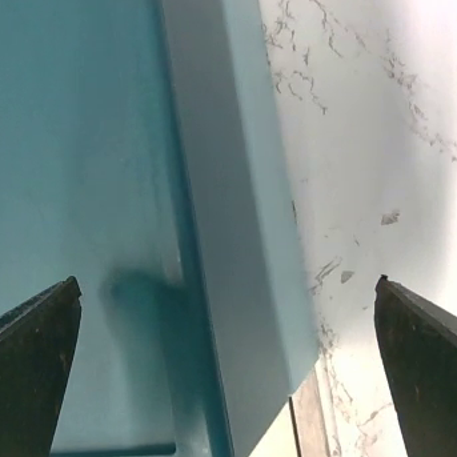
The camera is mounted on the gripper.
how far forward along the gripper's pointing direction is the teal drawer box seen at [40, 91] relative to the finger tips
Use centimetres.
roughly 5.9 centimetres
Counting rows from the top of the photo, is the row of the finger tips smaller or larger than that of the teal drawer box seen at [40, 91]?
larger
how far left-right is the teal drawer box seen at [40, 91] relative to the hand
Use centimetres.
5.9 centimetres left
